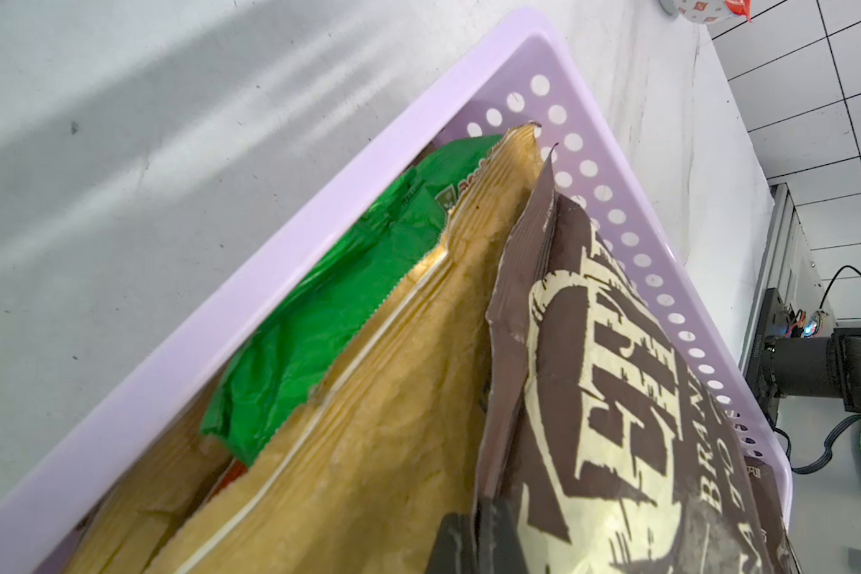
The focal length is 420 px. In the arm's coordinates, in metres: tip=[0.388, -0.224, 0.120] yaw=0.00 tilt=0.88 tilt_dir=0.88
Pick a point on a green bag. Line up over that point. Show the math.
Green bag: pixel (276, 370)
Going straight down, the gripper lands at: (414, 508)
Offset right in the picture ~ -0.031 m
Offset up in the picture ~ 0.033 m
Picture right, in the arm's axes = (cos(yaw), sin(yaw)) = (cos(0.00), sin(0.00)) = (1.000, 0.000)
Picture up, in the arm's axes = (-sin(yaw), cos(yaw)) = (0.000, 1.000)
Move = offset right * picture right + offset up * picture up = -0.031 * (1.000, 0.000) + 0.033 * (0.000, 1.000) = (-0.031, 0.033) m
New position = tip + move = (0.388, -0.224) + (-0.031, 0.033) = (0.357, -0.191) m
Length of the move = sqrt((-0.031)**2 + 0.033**2) = 0.045 m
Lined up before the move (within 0.02 m)? 0.045 >= 0.02, so no
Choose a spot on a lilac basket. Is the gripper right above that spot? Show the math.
Lilac basket: pixel (516, 83)
Going straight down, the gripper lands at: (414, 508)
Offset right in the picture ~ 0.067 m
Offset up in the picture ~ 0.153 m
Picture right, in the arm's axes = (cos(yaw), sin(yaw)) = (cos(0.00), sin(0.00)) = (1.000, 0.000)
Picture up, in the arm's axes = (-sin(yaw), cos(yaw)) = (0.000, 1.000)
Move = offset right * picture right + offset up * picture up = 0.067 * (1.000, 0.000) + 0.153 * (0.000, 1.000) = (0.067, 0.153) m
New position = tip + move = (0.388, -0.224) + (0.067, 0.153) = (0.455, -0.071) m
Length of the move = sqrt(0.067**2 + 0.153**2) = 0.167 m
Lined up (within 0.02 m)? 0.167 >= 0.02, so no
